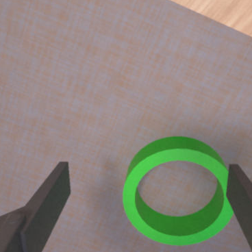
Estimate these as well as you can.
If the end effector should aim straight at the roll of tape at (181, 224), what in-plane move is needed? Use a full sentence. To face the roll of tape at (181, 224) head-on, the hand should translate 3.2 centimeters right and 9.3 centimeters down.
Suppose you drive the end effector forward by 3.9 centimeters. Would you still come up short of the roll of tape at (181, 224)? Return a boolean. true
